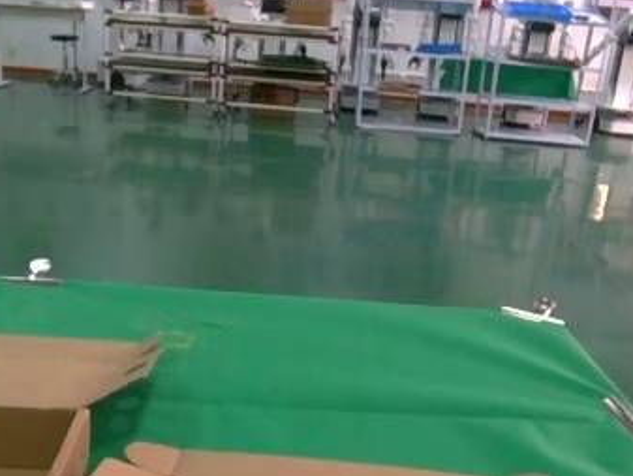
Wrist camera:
> camera to the spot at x=626, y=236 longer than camera to the spot at x=55, y=14?
No.
> Which is further off, the spot at x=370, y=123 or the spot at x=111, y=239?
The spot at x=370, y=123.
> Depth estimate for the spot at x=478, y=177, please.
5.42 m.
> i need the depth for the spot at x=598, y=12
6.58 m.
